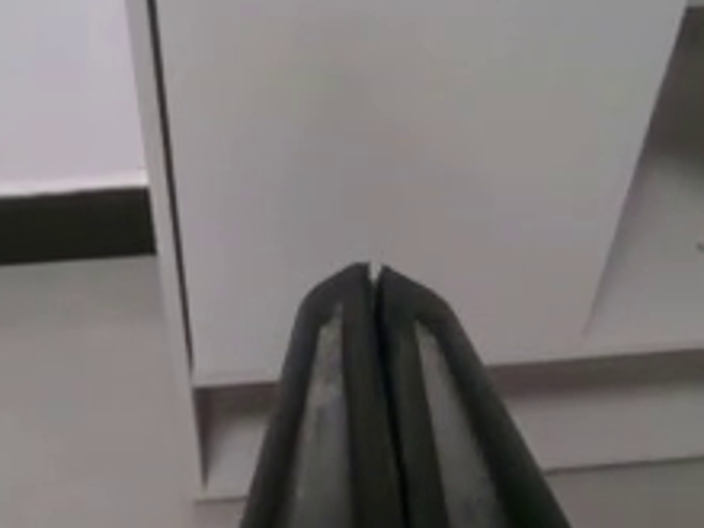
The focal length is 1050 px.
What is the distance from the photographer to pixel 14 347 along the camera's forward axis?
2.756 feet

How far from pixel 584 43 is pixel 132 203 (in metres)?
0.47

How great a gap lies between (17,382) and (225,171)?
0.37 metres

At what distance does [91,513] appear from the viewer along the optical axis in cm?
74.8

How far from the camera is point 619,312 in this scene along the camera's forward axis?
72.5cm

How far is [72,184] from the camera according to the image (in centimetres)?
86.7

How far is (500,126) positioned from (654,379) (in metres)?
0.36

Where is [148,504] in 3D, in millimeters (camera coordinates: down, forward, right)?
(180, 756, -154)

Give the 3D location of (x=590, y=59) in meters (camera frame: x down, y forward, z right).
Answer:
(-0.101, 0.535, 0.117)

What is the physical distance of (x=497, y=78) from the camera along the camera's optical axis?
533mm

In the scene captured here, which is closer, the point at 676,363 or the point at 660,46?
the point at 660,46

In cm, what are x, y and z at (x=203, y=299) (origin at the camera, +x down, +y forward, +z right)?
(2.1, 60.3, -8.9)

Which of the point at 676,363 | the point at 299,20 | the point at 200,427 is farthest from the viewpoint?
the point at 676,363

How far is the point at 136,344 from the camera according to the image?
85.2cm

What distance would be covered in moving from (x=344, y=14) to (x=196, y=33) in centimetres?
6.9

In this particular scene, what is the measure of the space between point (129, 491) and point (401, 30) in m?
0.43

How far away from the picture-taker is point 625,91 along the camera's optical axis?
550 millimetres

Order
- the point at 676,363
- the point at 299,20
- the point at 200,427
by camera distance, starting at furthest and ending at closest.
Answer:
the point at 676,363, the point at 200,427, the point at 299,20

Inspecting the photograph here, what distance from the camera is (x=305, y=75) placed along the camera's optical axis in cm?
51.2

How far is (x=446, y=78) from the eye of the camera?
52.8cm

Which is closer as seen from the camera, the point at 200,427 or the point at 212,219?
the point at 212,219

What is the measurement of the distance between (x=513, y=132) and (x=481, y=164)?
0.081 ft
